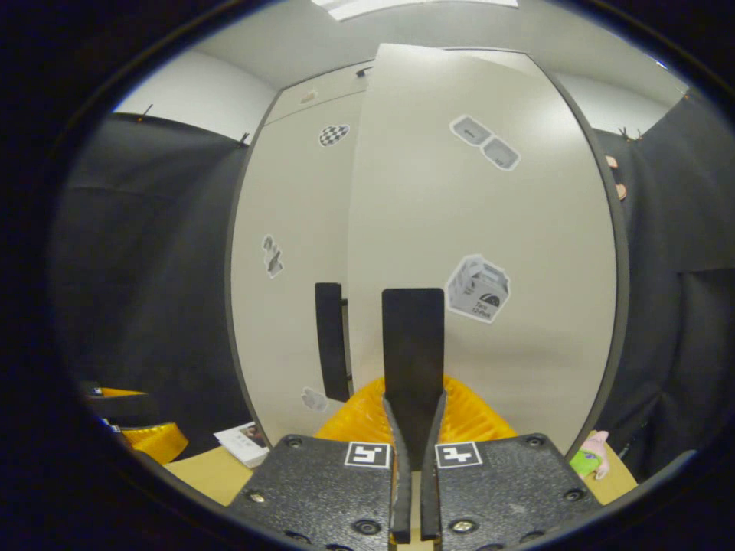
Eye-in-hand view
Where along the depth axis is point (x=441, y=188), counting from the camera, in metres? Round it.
0.15m
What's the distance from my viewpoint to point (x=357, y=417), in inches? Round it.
4in
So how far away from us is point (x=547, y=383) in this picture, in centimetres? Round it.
13cm
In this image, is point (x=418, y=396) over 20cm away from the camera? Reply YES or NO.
NO
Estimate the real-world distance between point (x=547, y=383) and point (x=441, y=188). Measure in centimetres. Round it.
18cm
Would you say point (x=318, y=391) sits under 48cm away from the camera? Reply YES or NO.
YES
